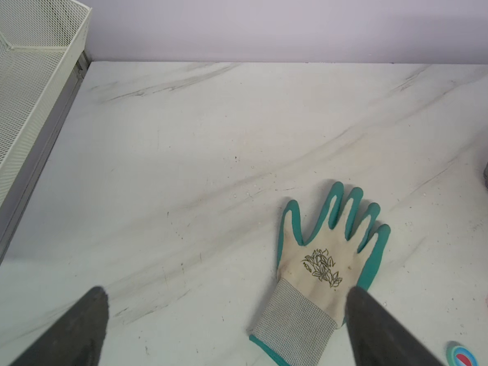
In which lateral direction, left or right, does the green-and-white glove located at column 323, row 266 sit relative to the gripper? Right, judging by the image.
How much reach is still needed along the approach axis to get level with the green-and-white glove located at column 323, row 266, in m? That'd be 0.176 m.
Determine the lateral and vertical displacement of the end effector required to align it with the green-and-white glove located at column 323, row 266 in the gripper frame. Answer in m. It's 0.113 m right and 0.187 m down in the gripper's frame.
